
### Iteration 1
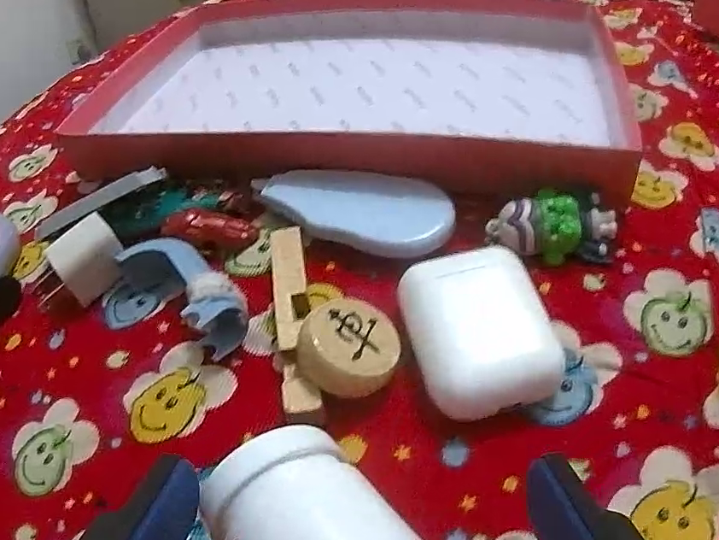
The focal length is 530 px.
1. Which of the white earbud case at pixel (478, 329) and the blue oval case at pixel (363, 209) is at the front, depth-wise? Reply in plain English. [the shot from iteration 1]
Looks like the white earbud case.

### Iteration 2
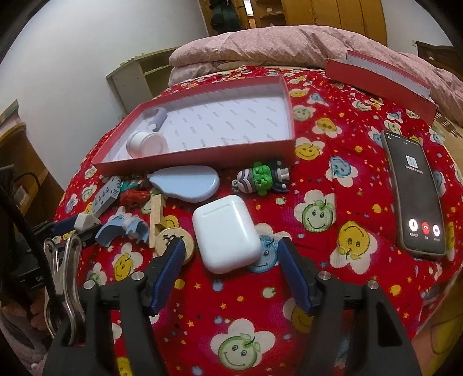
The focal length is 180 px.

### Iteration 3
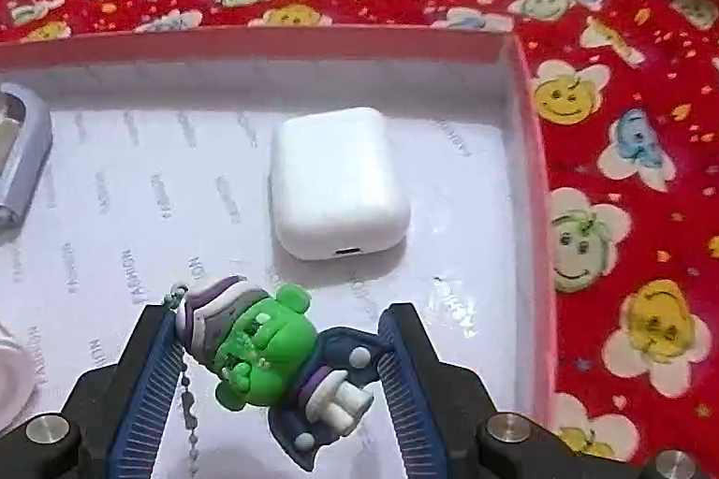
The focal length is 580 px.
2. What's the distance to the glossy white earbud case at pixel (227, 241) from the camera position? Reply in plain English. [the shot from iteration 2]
The glossy white earbud case at pixel (227, 241) sits about 0.114 m away.
